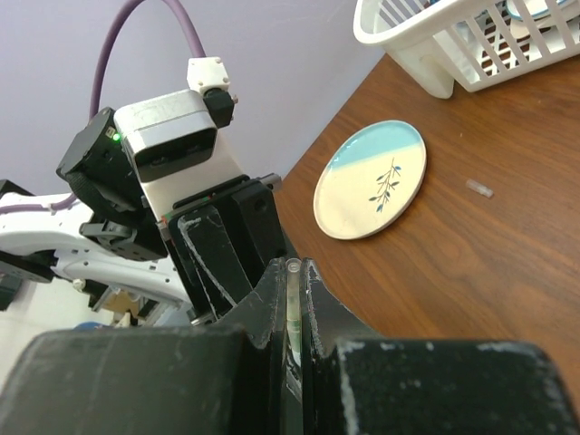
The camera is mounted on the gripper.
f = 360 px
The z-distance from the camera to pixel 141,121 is 16.1 cm.
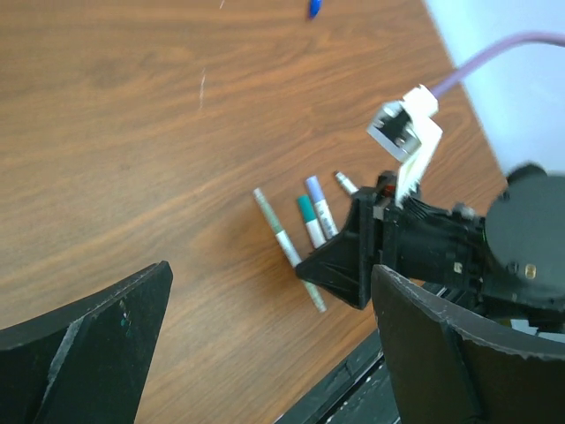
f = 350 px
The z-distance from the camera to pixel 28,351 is 6.6 cm.
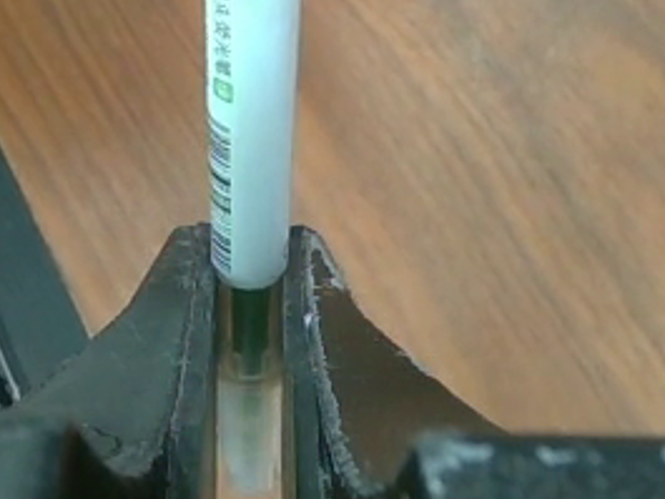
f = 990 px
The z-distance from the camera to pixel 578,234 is 30.6 cm.
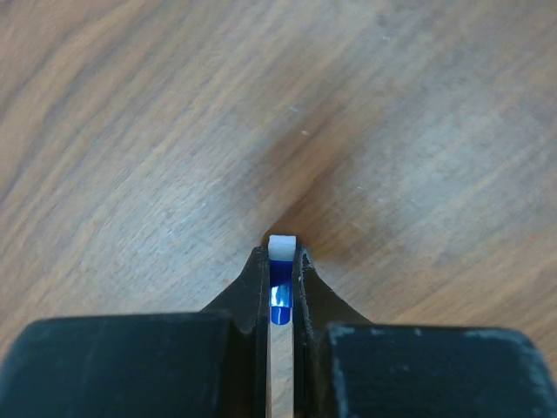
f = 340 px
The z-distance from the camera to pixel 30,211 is 15.7 cm.
